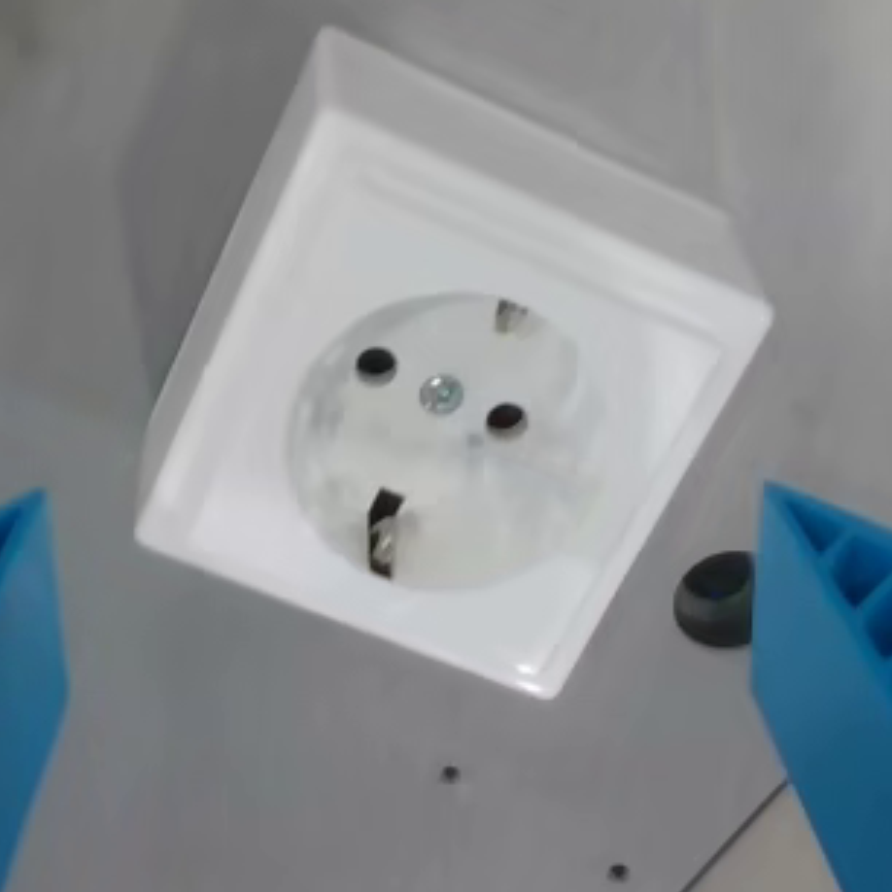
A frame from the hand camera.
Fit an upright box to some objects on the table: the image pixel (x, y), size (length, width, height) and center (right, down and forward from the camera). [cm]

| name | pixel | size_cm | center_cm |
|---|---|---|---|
| white power socket | [447, 365] | [6.2, 6.2, 5.1] | [-0.2, -1.3, 23.9] |

